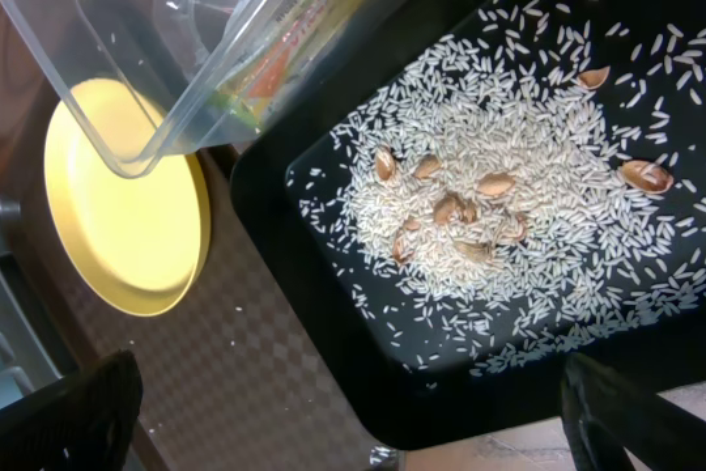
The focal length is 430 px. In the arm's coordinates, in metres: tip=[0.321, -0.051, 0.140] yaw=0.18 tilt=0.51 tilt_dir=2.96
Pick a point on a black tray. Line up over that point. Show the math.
Black tray: at (701, 346)
Spot straight below the gripper: (474, 238)
Error right in the image ~ 0.097 m
Error up in the image ~ -0.031 m
Image right, in the arm's axes = (cos(yaw), sin(yaw)) = (cos(0.18), sin(0.18)) = (0.984, 0.179)
Image up, in the arm's axes = (-sin(yaw), cos(yaw)) = (-0.179, 0.984)
Move = error right * image right + error up * image up = 0.097 * (0.984, 0.179) + (-0.031) * (-0.179, 0.984) = (0.101, -0.013) m
Target = tip + move = (0.321, -0.051) + (0.101, -0.013) = (0.422, -0.064) m
Length of the move = sqrt(0.101**2 + (-0.013)**2) = 0.102 m
Lined up to begin with (within 0.02 m)? 0.102 >= 0.02, so no
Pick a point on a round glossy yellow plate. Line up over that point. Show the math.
Round glossy yellow plate: at (134, 223)
Spot straight below the gripper: (474, 238)
Error right in the image ~ -0.276 m
Error up in the image ~ -0.023 m (as if seen from straight overhead; perspective puts the point's pixel above the landing spot)
Image right, in the arm's axes = (cos(yaw), sin(yaw)) = (cos(0.18), sin(0.18)) = (0.984, 0.179)
Image up, in the arm's axes = (-sin(yaw), cos(yaw)) = (-0.179, 0.984)
Move = error right * image right + error up * image up = -0.276 * (0.984, 0.179) + (-0.023) * (-0.179, 0.984) = (-0.267, -0.072) m
Target = tip + move = (0.321, -0.051) + (-0.267, -0.072) = (0.054, -0.123) m
Length of the move = sqrt((-0.267)**2 + (-0.072)**2) = 0.277 m
Lined up to begin with (within 0.02 m)? 0.277 >= 0.02, so no
